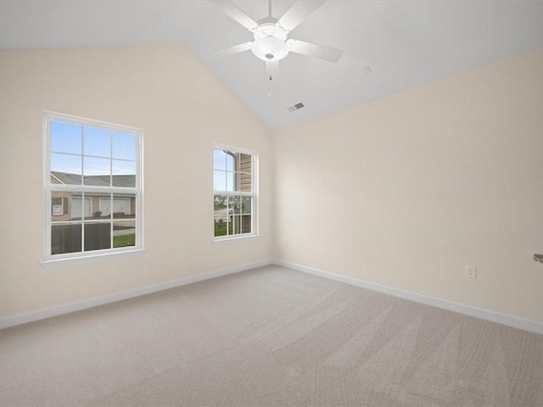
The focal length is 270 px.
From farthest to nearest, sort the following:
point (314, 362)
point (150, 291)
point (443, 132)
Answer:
point (150, 291) → point (443, 132) → point (314, 362)

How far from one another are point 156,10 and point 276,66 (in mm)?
1367

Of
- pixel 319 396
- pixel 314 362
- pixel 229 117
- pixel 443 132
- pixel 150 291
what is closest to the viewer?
pixel 319 396

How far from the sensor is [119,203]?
332 cm

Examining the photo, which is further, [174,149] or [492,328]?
[174,149]

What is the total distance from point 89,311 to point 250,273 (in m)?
2.16

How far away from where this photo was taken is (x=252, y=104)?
4.34 m

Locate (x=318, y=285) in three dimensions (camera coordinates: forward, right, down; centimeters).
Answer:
(370, 65, 114)

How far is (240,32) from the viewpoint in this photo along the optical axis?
309 centimetres

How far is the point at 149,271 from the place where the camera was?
345cm

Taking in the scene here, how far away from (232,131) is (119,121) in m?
1.61

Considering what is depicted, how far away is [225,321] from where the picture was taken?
2.65 m

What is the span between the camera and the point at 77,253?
2991mm

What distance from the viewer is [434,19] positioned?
234 cm

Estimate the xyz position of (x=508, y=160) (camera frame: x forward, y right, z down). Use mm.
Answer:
(2498, 2255, -409)

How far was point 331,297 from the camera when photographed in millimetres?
3231

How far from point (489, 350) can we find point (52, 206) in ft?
13.9

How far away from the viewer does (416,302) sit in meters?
3.07

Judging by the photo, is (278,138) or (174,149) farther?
(278,138)

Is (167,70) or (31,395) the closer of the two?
(31,395)

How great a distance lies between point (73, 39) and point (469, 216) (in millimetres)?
4373

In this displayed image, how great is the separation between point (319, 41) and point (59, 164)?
3099 mm

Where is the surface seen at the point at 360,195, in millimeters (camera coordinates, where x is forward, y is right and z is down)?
(3649, 1224, -105)
